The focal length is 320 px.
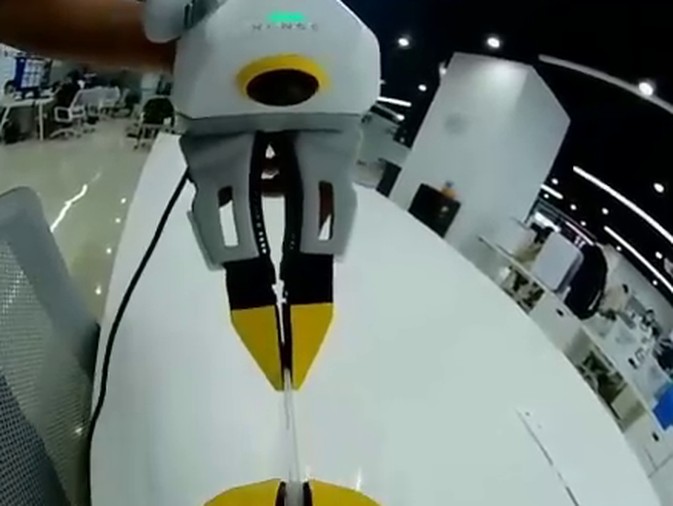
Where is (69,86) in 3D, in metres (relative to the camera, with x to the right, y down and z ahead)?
(-3.360, -2.546, 2.875)

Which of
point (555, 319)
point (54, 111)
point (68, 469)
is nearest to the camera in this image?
point (68, 469)

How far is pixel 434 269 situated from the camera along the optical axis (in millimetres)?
784

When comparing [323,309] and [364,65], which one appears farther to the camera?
[323,309]

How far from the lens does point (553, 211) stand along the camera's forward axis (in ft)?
11.922

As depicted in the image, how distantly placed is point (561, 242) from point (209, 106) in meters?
2.367

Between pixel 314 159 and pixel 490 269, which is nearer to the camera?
pixel 314 159

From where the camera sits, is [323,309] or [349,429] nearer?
[323,309]

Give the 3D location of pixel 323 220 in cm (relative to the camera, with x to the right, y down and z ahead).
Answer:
(-0.6, -1.6, 16.4)

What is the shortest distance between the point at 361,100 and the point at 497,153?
241.0cm

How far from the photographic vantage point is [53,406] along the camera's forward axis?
162 millimetres

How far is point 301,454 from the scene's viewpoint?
0.745ft

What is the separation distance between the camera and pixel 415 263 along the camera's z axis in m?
0.768

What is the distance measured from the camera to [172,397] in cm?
22.3

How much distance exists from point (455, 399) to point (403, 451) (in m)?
0.138

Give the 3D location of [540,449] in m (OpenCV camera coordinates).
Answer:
(0.316, 0.262, 0.346)

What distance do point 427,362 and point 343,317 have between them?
0.443ft

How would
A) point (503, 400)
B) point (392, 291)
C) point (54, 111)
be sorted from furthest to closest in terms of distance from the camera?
point (54, 111) → point (392, 291) → point (503, 400)

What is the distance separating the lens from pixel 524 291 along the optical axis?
2.162 meters

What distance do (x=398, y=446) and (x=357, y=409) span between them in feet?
0.188

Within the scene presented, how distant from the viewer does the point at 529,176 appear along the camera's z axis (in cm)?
215.4

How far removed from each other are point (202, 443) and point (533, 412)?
1.659 ft

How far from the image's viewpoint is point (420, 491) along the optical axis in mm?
232
